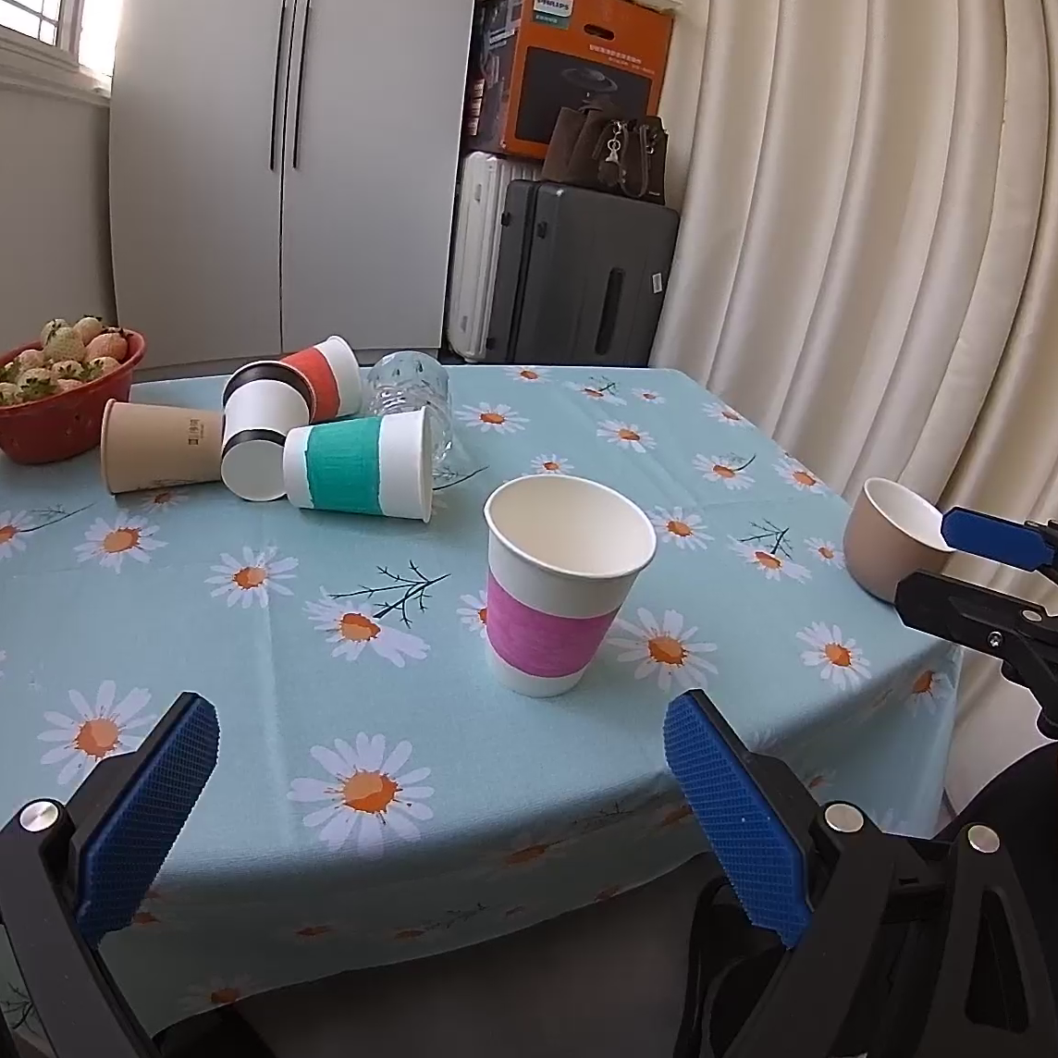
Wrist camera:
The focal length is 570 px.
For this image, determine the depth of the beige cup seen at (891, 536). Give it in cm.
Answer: 32.7
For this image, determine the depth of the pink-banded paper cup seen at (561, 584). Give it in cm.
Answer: 22.2
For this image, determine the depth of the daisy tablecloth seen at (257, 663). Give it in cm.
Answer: 27.8
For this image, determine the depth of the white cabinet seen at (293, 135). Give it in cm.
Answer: 123.4
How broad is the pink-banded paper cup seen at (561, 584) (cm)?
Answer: 6.3
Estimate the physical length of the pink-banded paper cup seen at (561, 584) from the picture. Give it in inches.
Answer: 4.1
